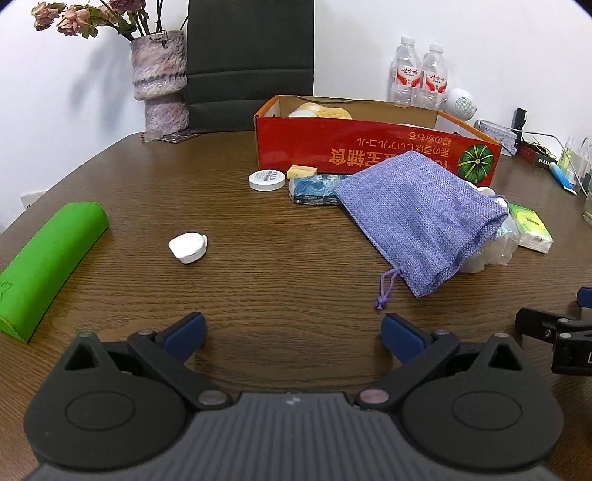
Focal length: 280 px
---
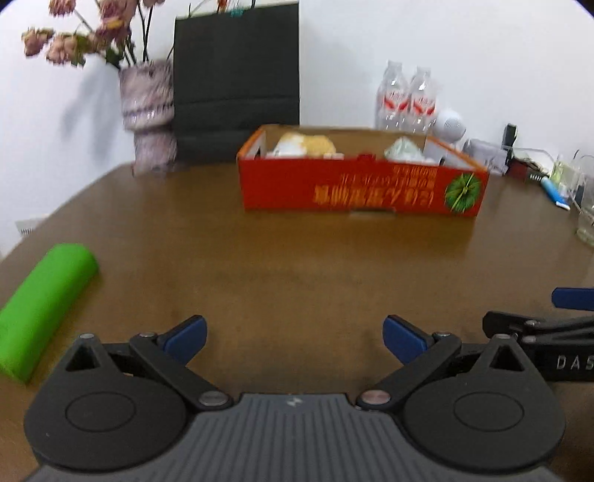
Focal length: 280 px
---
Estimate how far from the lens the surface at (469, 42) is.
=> About 17.0 inches.
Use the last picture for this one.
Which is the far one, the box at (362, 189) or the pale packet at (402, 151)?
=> The pale packet.
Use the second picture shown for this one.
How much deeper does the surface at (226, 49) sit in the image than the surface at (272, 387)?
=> About 10.1 inches.
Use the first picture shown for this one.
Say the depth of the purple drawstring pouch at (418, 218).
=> About 7.4 inches.
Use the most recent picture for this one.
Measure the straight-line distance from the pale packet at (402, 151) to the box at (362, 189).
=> About 8.1 inches.
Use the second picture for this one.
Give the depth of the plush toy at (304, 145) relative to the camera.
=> About 17.4 inches.
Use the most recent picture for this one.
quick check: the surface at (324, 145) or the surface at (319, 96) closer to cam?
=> The surface at (324, 145).
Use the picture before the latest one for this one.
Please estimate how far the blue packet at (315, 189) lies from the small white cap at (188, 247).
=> About 5.2 inches.
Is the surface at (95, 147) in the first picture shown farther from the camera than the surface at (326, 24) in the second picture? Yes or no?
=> Yes.
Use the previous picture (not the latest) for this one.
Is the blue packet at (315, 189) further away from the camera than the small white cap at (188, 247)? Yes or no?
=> Yes.
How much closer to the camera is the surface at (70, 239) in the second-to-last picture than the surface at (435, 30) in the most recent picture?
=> 9.7 inches.
